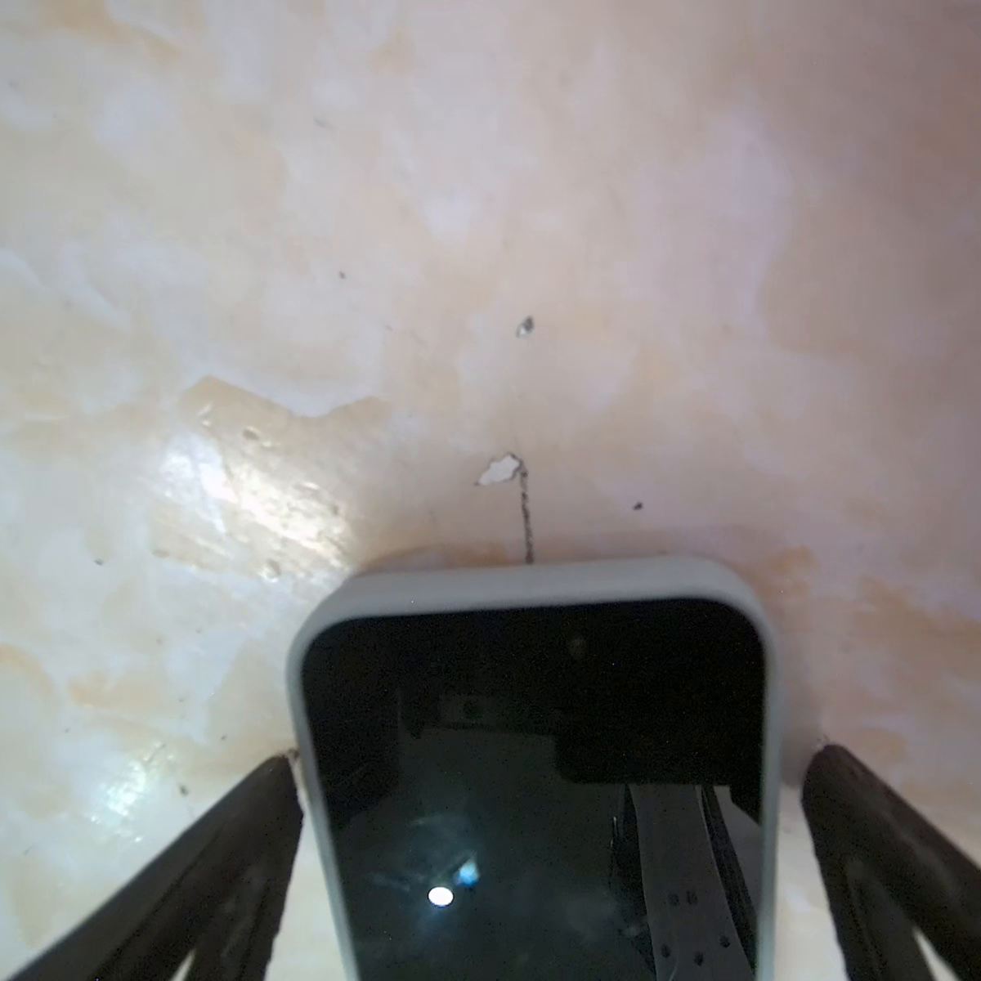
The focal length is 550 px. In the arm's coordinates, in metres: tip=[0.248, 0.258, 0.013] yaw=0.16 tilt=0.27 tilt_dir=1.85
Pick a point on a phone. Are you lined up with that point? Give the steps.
Phone: at (539, 717)
Going straight down, the gripper lands at: (545, 779)
Error right in the picture ≈ -0.002 m
Error up in the picture ≈ 0.015 m
Picture right, in the arm's axes = (cos(yaw), sin(yaw)) = (cos(0.16), sin(0.16)) = (0.987, 0.159)
Picture up, in the arm's axes = (-sin(yaw), cos(yaw)) = (-0.159, 0.987)
Move = error right · picture right + error up · picture up = -0.002 · (0.987, 0.159) + 0.015 · (-0.159, 0.987) = (-0.004, 0.014) m
Target = tip + move = (0.248, 0.258) + (-0.004, 0.014) = (0.244, 0.272) m
Length of the move = √((-0.004)² + 0.014²) = 0.015 m
Lined up (within 0.02 m)? 0.015 < 0.02, so yes
